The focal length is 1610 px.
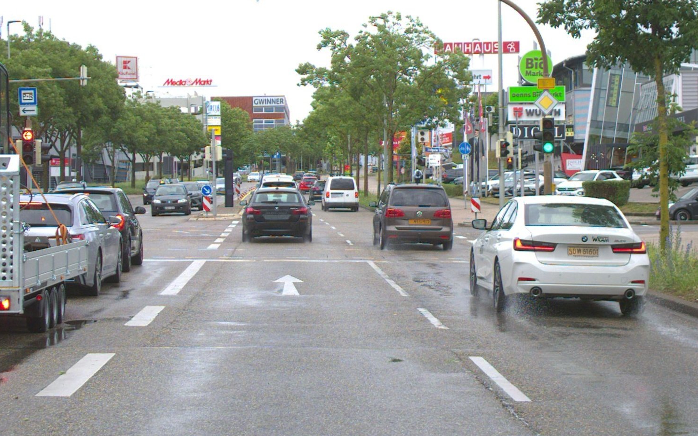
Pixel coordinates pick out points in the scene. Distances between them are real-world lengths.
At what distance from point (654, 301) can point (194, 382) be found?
794cm

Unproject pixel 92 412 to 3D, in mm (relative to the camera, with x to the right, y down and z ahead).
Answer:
(-1718, 1300, 10792)

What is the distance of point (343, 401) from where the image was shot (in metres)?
11.5

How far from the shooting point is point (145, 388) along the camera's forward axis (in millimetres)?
12189

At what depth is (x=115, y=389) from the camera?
39.7 ft

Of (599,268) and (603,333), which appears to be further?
(599,268)

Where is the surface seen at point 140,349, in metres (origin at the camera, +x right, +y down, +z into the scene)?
(-1.95, 1.22, 15.05)

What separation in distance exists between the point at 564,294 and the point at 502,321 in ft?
2.57

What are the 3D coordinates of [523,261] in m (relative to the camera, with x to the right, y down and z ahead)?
(2.06, 0.52, 19.11)

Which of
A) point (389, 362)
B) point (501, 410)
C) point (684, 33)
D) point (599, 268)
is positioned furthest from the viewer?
point (684, 33)

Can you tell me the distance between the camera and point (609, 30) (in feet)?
88.2

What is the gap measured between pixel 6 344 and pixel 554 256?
22.1ft

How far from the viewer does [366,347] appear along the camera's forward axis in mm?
15470

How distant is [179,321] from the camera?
721 inches

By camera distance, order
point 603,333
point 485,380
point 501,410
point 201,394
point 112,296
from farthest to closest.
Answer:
point 112,296
point 603,333
point 485,380
point 201,394
point 501,410

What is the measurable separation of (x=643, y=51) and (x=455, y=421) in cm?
1590

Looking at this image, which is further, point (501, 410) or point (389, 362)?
point (389, 362)

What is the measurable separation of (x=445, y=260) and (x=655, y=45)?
31.1 feet

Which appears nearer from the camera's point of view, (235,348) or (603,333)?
(235,348)

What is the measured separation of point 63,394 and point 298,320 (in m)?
6.87

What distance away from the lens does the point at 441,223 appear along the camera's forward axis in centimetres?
3785

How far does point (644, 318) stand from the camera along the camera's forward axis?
64.0 feet

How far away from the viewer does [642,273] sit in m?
18.7
